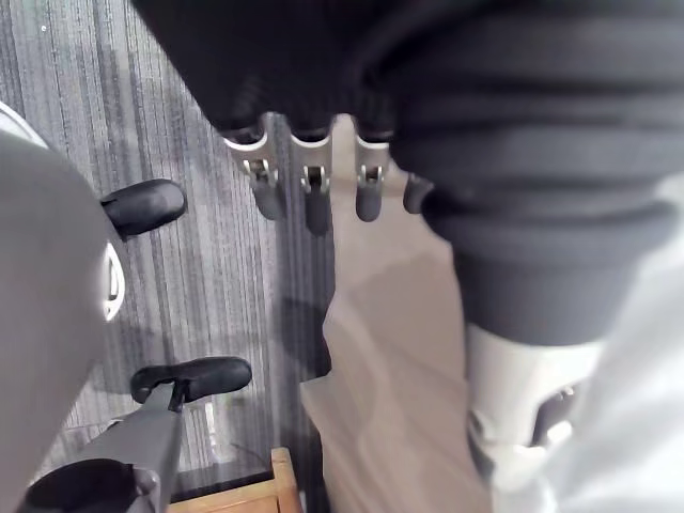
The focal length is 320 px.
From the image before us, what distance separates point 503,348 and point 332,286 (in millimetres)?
614

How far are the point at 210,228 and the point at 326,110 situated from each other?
564 mm

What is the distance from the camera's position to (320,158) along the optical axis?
127mm

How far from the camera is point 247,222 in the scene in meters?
0.60

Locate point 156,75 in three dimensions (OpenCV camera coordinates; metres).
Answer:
(-0.314, -0.310, 0.517)

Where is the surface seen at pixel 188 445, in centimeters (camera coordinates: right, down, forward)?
(-31.4, 34.2, 62.2)

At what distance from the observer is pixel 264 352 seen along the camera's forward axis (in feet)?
2.12

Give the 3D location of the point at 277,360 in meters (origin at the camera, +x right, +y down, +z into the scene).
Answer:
(-0.152, 0.190, 0.659)

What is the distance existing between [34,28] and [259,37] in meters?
0.67

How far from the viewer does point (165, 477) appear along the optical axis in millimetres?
330

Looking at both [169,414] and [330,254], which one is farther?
[330,254]

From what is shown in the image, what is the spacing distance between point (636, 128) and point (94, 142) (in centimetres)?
66.4

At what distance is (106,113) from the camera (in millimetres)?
505

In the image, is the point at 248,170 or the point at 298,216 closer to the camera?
the point at 248,170

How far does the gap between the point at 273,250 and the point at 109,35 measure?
0.41 m

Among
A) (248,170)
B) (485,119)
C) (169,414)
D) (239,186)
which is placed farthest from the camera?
(239,186)

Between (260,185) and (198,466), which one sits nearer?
(260,185)

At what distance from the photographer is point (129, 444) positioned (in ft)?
1.12

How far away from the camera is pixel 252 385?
2.130ft

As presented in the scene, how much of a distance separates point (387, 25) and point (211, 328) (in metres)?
0.64

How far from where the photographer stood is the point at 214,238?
589 mm

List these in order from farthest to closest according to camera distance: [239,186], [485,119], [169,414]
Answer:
[239,186] → [169,414] → [485,119]

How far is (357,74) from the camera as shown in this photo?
0.06m
